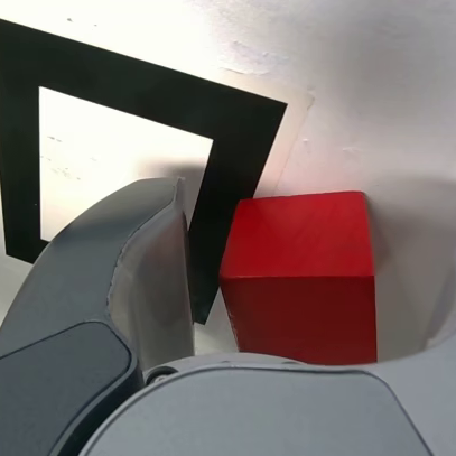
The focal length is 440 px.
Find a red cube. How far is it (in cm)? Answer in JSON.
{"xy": [301, 277], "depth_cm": 11.3}
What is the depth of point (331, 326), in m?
0.120
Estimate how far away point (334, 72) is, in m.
0.119
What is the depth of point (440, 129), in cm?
11.9
